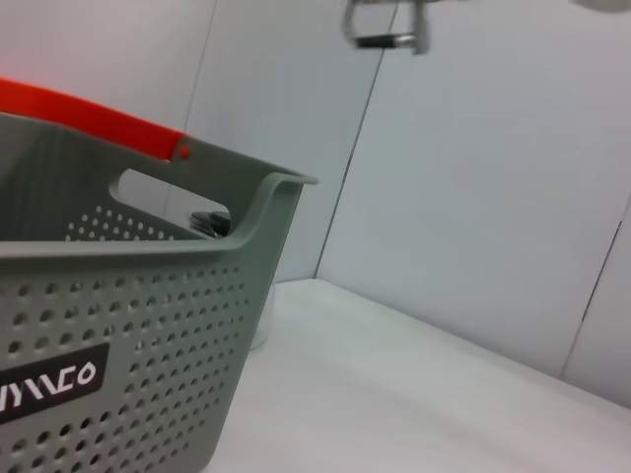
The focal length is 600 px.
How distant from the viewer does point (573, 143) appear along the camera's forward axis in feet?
2.657

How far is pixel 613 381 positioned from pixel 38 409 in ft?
2.554

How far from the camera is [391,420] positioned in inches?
21.05

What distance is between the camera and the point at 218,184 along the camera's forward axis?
1.339 feet

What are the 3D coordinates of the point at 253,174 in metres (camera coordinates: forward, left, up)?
(0.391, 0.036, 0.043)

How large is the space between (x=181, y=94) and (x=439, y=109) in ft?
1.426

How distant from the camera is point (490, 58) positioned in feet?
2.800

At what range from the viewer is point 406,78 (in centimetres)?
90.9

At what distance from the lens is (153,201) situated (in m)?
0.609

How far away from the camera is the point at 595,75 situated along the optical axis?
2.611 ft

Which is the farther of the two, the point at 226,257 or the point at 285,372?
the point at 285,372

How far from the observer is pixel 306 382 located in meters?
0.558

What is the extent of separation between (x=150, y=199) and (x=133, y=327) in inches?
14.58

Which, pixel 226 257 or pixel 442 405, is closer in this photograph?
pixel 226 257

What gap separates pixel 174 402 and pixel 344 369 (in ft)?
1.118

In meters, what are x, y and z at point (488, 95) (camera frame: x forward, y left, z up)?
(0.857, -0.254, 0.207)

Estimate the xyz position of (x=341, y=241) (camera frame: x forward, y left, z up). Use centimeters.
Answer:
(96.8, -5.2, -0.2)

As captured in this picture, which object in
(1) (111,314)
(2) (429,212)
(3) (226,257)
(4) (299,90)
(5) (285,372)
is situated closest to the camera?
(1) (111,314)

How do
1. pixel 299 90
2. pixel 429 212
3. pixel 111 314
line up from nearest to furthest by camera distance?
pixel 111 314
pixel 299 90
pixel 429 212

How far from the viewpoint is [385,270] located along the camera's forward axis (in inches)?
36.87

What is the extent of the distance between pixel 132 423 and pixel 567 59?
2.482 ft

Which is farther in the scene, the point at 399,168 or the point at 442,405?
the point at 399,168

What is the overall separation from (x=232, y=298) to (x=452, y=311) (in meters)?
0.633
